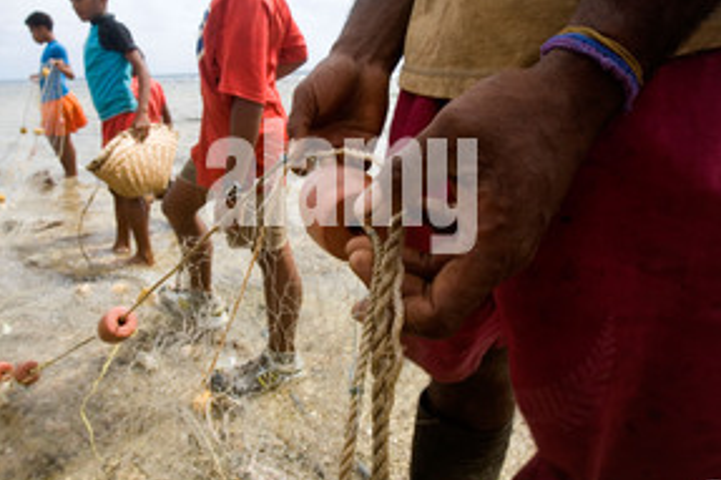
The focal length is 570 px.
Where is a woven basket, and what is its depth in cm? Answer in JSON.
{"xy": [136, 162], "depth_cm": 194.5}
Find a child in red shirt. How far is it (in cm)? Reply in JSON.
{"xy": [239, 114], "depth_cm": 143.8}
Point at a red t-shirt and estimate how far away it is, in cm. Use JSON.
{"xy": [244, 64], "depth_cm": 141.2}
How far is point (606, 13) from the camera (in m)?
0.55
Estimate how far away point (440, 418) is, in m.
0.97
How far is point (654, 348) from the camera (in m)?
0.60
